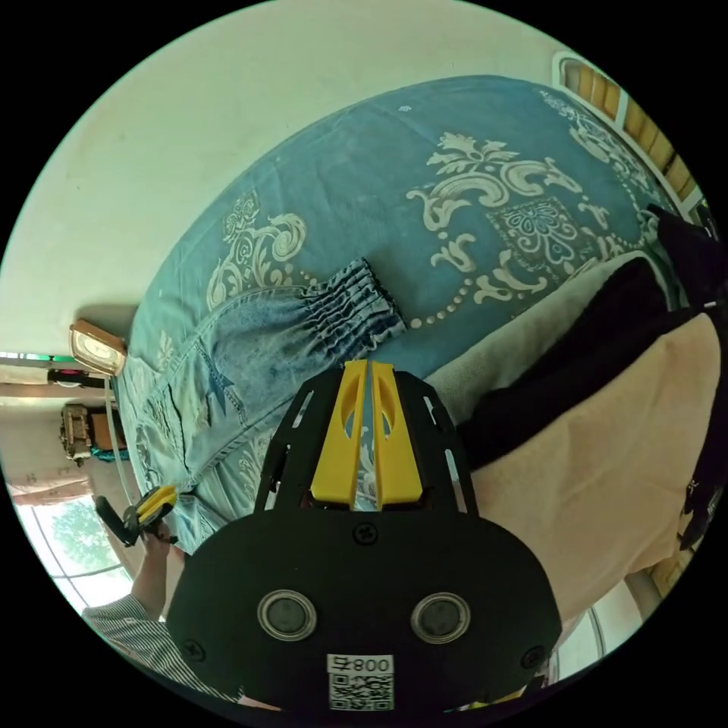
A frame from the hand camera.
Q1. Under 0.19 m from the camera, point [197, 400]? (yes/no)
A1. No

Q2. How far off is point [447, 335] from whoever took this picture?
A2. 0.187 m

Q3. How far from point [447, 335] is point [273, 214]?
A3. 0.321 m

Q4. Compute the depth of point [493, 338] in camera coordinates.
A4. 0.131 m

Q5. I want to know how far point [273, 214] is from the camera.
A5. 0.267 m

